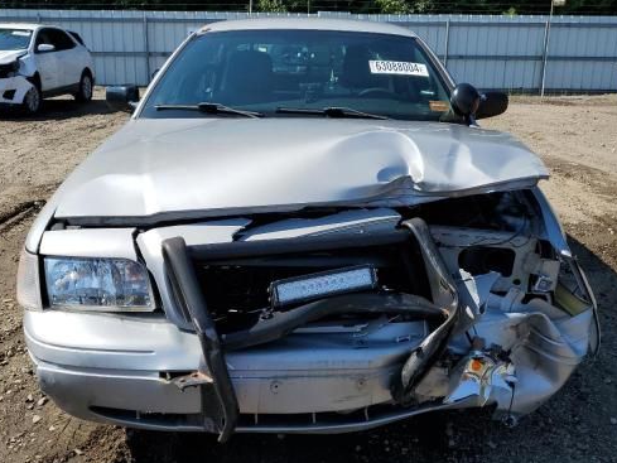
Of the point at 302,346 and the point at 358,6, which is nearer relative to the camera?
the point at 302,346

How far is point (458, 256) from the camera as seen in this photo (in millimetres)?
2721

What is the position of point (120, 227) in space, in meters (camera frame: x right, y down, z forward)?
(-0.64, -0.01, 2.37)

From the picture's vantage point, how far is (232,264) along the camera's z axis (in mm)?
2310

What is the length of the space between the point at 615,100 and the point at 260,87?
17.6 metres

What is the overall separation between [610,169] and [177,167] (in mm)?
7249

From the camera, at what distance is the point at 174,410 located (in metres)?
2.24

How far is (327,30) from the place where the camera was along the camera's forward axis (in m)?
4.18

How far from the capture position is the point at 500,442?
2924 millimetres

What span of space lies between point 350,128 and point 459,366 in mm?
1248

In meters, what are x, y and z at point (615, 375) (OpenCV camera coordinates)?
(1.54, 0.72, 3.47)

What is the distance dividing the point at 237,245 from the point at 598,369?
7.33 feet

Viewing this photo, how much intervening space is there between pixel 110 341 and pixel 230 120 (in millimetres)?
1514

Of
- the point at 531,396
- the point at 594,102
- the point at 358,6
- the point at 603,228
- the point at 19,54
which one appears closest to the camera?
the point at 531,396

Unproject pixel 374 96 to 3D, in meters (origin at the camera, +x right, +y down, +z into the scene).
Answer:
(0.36, -0.74, 3.80)

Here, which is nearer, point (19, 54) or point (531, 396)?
point (531, 396)

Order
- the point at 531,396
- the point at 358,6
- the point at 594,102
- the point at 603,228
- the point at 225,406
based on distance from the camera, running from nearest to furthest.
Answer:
the point at 225,406 → the point at 531,396 → the point at 603,228 → the point at 594,102 → the point at 358,6

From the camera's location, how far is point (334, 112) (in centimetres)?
355

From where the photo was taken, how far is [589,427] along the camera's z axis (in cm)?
303

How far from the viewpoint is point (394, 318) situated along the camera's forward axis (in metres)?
2.33

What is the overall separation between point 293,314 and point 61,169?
6583 mm

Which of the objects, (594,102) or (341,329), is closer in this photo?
(341,329)

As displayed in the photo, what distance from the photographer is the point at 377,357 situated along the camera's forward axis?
7.31ft
